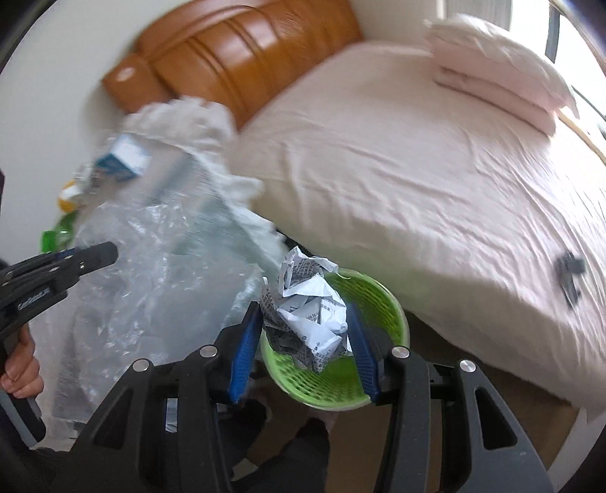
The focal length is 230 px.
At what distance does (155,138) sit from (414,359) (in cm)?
44.6

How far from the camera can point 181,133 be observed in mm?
282

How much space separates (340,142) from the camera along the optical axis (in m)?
0.636

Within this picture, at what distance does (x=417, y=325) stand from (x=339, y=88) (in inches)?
39.66

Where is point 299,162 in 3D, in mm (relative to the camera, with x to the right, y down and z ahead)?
(-7, -249, 632)

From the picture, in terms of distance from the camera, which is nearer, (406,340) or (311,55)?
(406,340)

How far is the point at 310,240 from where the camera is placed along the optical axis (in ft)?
1.895

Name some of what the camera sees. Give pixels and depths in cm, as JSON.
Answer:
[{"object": "green basket", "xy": [383, 299], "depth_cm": 42.7}, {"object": "crumpled paper ball", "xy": [307, 307], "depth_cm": 10.4}]

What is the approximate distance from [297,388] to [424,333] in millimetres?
637

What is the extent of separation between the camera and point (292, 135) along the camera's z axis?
2.267 feet

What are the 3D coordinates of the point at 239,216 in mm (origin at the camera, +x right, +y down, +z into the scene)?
(-105, -55, 377)

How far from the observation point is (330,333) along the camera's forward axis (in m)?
0.098

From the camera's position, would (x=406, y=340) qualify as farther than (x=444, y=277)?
No

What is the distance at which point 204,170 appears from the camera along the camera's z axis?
0.968ft

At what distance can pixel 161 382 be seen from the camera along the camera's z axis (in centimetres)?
6.0

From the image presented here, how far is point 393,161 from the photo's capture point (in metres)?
0.568

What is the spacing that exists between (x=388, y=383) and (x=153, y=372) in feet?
0.265

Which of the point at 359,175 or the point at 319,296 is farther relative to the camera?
the point at 359,175
